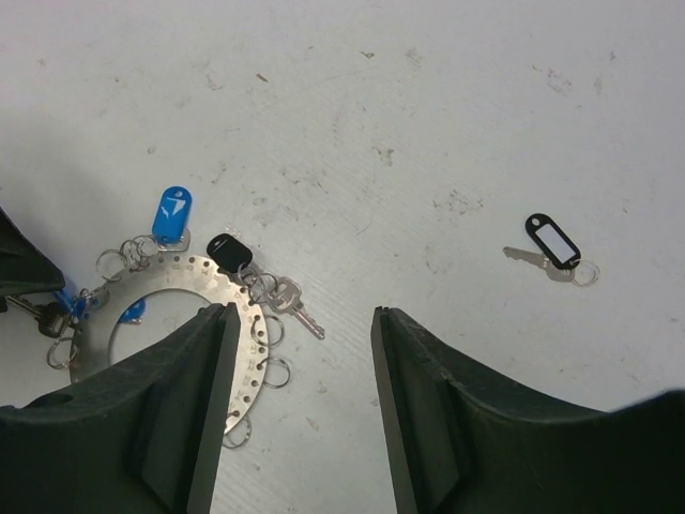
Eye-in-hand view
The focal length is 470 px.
Q: Tell me whether the jaws would still fall short of the silver key at x=563, y=275 once pushed 6 centimetres along their axis. Return a boolean.
A: True
Q: Range to the blue key at x=172, y=214?
A: 35 centimetres.
Q: Relative to the gripper, how far over to the left or right is the blue key at x=172, y=214?
A: Left 10 centimetres.
Q: Where is the silver key at x=563, y=275 left-right relative to the gripper fingers, and how far?
A: Right 19 centimetres.
